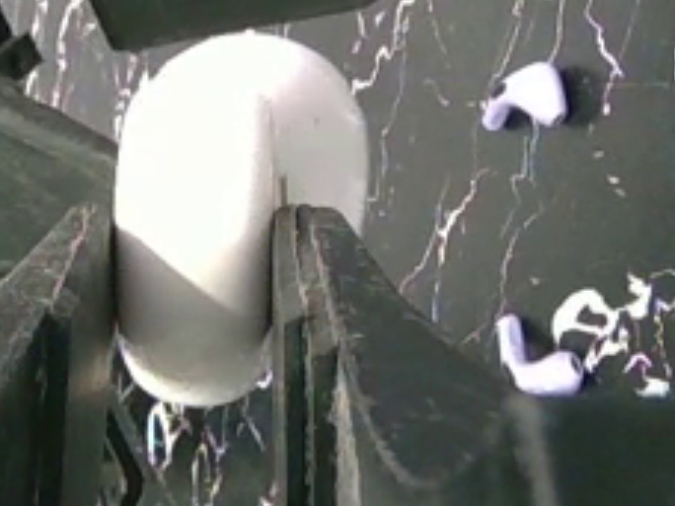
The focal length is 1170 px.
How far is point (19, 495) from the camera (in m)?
0.078
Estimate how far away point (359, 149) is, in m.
0.167
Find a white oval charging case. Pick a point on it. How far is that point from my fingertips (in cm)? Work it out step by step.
Where the fingertips would meet: pixel (199, 225), depth: about 14.9 cm
White oval charging case: pixel (217, 173), depth: about 14.0 cm
Forward = object depth - fingertip depth = 14.0 - 14.9 = -0.9 cm
Right of the fingertips: about 0.3 cm
Down from the fingertips: about -0.7 cm
Distance = sqrt(forward^2 + right^2 + down^2) = sqrt((-0.9)^2 + 0.3^2 + (-0.7)^2) = 1.2 cm
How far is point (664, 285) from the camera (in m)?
0.269
